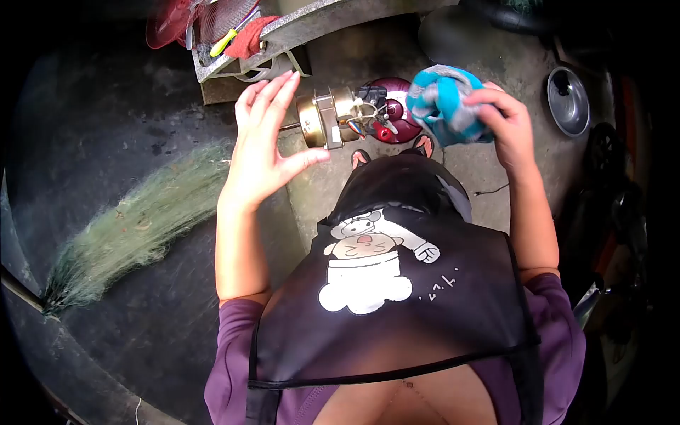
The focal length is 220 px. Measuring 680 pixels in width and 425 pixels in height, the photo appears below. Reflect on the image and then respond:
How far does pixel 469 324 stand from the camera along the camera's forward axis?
0.144m

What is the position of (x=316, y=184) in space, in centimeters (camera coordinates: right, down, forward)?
(-10.5, -24.7, 155.6)

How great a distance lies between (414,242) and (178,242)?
98.0 centimetres

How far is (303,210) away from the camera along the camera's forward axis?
175.9 cm

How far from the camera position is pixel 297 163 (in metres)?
0.248

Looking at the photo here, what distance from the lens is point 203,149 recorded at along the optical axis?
2.800 feet

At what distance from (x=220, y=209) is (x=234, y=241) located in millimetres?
48

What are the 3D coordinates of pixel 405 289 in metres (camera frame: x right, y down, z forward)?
(0.069, 0.066, 0.189)

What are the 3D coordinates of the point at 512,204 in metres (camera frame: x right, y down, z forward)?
(0.284, -0.023, 0.255)

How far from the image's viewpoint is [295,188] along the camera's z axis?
5.396 ft

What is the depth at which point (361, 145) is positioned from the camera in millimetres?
1304

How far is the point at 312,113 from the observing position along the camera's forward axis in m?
0.250

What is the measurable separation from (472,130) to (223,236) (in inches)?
14.42

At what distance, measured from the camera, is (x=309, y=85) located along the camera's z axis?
3.900ft

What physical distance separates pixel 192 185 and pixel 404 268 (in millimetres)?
845

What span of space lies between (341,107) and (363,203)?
200mm

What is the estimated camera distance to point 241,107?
0.225 metres

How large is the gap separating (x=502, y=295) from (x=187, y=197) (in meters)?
0.957
